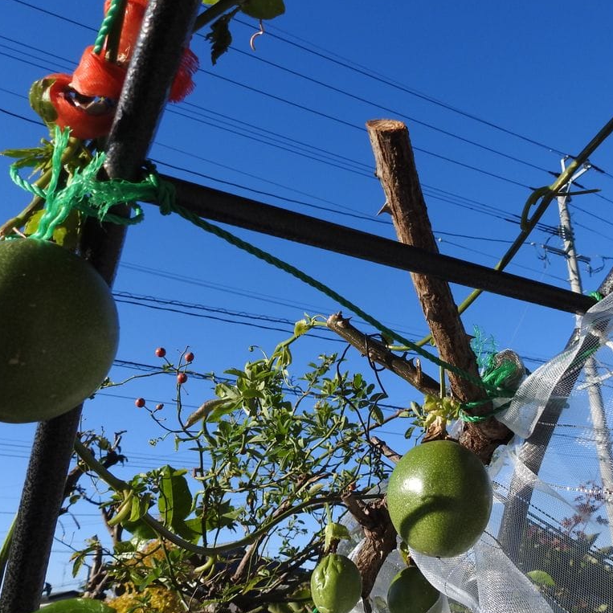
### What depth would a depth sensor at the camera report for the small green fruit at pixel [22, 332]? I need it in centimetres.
about 28.1 centimeters

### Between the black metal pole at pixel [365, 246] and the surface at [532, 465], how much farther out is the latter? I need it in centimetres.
about 13.1 centimeters

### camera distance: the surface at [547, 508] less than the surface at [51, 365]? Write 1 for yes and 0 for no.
0

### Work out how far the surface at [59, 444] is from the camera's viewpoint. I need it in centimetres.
about 34.1 centimeters

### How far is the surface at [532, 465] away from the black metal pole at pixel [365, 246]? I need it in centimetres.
about 20.0 centimeters

